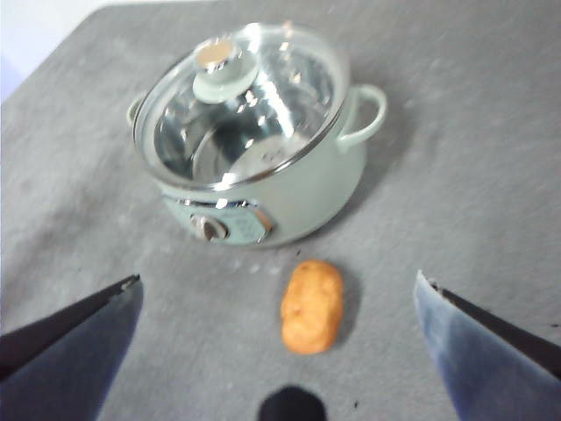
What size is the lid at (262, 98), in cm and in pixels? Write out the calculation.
Physical span ≈ 24.1 cm
Edges: (137, 146), (346, 66)
Span in the image = √((346 - 137)² + (146 - 66)²) = 224 px
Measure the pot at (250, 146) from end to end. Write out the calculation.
Physical span ≈ 23.8 cm
Edges: (175, 215), (341, 56)
Span in the image = √((341 - 175)² + (215 - 56)²) = 230 px
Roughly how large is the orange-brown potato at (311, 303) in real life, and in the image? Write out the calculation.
Physical span ≈ 8.8 cm
Edges: (310, 354), (313, 260)
Span in the image = √((313 - 310)² + (354 - 260)²) = 94 px
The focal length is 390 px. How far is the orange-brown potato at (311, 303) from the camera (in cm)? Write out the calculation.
Depth = focal length × physical span / span in the image = 390 × 8.8 / 94 = 36.5 cm
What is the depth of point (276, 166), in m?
0.35
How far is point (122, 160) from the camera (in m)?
0.62
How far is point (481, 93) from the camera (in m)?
0.50
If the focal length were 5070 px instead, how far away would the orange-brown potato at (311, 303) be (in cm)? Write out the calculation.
Depth = focal length × physical span / span in the image = 5070 × 8.8 / 94 = 474.6 cm
